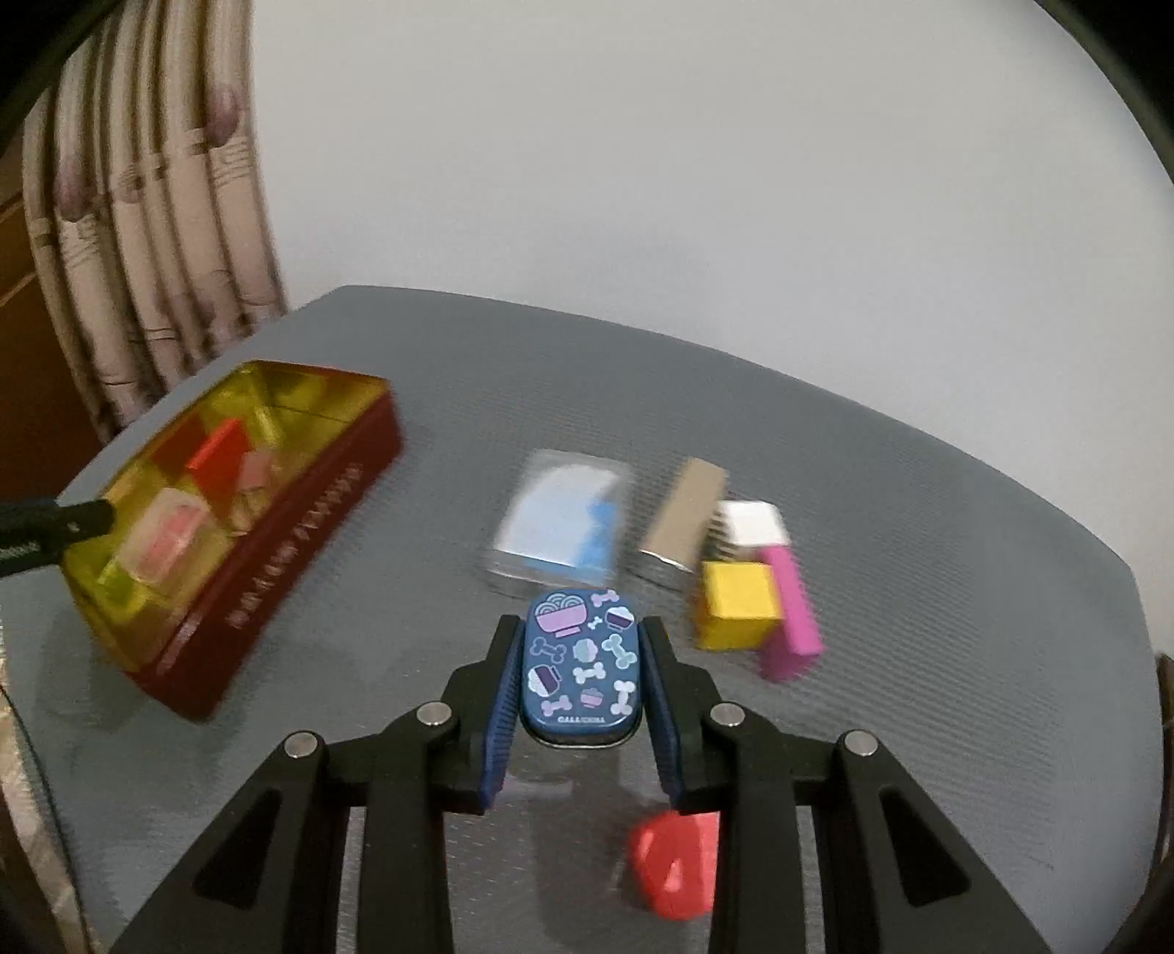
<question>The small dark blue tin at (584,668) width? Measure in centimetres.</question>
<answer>2.6 centimetres.</answer>
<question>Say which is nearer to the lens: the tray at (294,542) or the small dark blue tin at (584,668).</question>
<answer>The small dark blue tin.</answer>
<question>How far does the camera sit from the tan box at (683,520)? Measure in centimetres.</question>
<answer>22.9 centimetres.</answer>
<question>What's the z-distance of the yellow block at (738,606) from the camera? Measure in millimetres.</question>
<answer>182 millimetres.</answer>
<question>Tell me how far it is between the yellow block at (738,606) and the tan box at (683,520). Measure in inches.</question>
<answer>2.4 inches.</answer>
